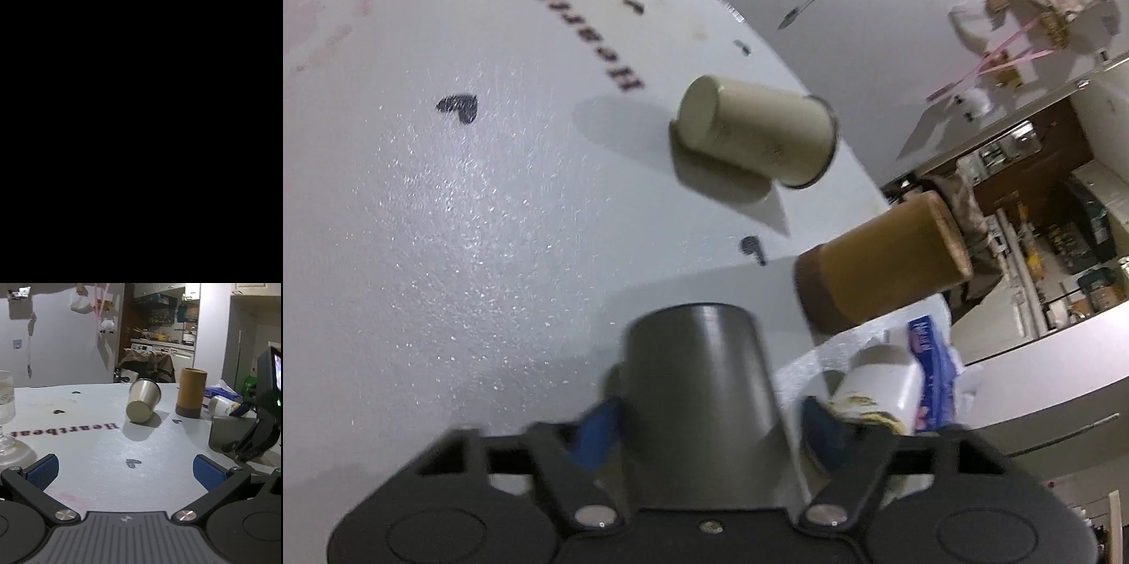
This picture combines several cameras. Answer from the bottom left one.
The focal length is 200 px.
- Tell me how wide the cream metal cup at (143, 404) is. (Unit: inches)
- 2.5 in
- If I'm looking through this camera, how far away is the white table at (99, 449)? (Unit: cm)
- 32.8 cm
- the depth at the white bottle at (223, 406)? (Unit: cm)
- 45.3 cm
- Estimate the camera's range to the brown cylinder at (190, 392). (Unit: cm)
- 48.1 cm
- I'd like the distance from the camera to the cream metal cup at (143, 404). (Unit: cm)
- 41.7 cm
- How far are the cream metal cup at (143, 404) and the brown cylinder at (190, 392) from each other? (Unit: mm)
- 141 mm
